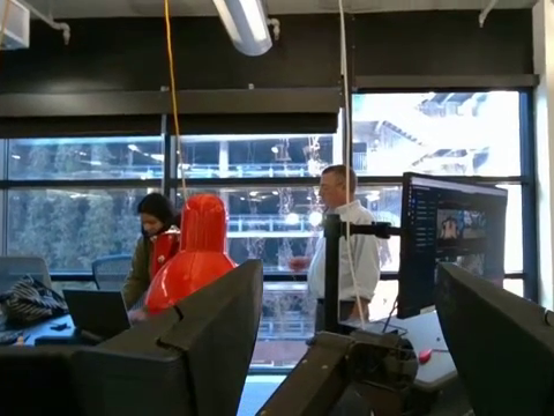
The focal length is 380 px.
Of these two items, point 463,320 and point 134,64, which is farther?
point 134,64

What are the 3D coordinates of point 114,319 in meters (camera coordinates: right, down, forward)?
(-0.818, 0.567, 1.969)

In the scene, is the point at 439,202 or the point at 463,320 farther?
the point at 439,202

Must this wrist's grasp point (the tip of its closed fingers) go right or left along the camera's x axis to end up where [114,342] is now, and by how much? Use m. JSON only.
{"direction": "left", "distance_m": 0.047}

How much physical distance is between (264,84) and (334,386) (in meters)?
3.165

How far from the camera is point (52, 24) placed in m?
3.327

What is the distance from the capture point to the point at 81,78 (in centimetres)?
336.9

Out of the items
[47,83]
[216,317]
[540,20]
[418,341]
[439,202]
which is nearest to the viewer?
[216,317]

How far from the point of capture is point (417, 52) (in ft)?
10.245

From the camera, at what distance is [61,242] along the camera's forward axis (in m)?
3.547

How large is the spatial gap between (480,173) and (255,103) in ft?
6.848

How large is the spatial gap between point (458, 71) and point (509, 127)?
0.687 meters

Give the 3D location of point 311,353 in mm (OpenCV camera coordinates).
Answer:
(35, 147, 375)

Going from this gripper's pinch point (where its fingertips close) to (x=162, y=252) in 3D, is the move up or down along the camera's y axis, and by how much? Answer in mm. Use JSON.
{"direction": "down", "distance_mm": 36}

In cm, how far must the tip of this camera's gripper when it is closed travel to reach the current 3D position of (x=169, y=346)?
6.0

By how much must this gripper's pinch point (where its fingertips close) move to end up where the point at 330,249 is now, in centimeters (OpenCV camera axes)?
(15.3, 11.1, 108.0)

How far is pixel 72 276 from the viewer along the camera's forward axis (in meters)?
3.474

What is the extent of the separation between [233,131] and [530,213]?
2.688 meters

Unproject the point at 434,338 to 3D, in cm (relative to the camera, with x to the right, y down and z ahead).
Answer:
(49.3, 40.7, 111.9)

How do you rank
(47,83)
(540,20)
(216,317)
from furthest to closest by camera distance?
1. (47,83)
2. (540,20)
3. (216,317)

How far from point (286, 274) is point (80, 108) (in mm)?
2289

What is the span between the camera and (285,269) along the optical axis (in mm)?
3363

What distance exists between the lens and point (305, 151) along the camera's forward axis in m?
3.351

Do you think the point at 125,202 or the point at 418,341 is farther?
the point at 125,202

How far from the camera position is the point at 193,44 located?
10.928 feet

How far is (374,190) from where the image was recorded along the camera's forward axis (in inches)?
130.72

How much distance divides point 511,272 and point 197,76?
3.237 m
